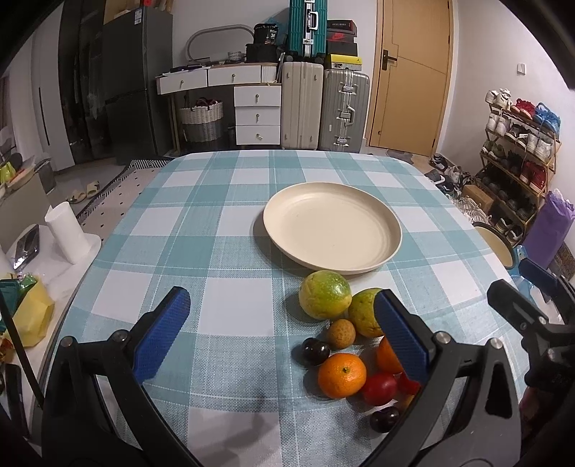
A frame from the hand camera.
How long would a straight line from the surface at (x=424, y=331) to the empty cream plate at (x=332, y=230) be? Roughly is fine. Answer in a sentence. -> The real-world distance between the surface at (x=424, y=331) and the empty cream plate at (x=332, y=230) is approximately 31 cm.
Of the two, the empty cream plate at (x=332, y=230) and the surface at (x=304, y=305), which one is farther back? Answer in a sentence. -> Given the empty cream plate at (x=332, y=230) and the surface at (x=304, y=305), the farther one from the lens is the empty cream plate at (x=332, y=230).
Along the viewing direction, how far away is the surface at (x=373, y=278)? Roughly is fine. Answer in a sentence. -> The surface at (x=373, y=278) appears at a camera distance of 29 cm.
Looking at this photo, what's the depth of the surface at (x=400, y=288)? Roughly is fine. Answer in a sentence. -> In this image, the depth of the surface at (x=400, y=288) is roughly 28 cm.
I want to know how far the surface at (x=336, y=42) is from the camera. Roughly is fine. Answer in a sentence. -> The estimated depth of the surface at (x=336, y=42) from the camera is 143 cm.
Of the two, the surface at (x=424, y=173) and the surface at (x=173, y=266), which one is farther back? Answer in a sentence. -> Between the surface at (x=424, y=173) and the surface at (x=173, y=266), the object deeper in the scene is the surface at (x=424, y=173).
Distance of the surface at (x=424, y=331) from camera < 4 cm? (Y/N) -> N.
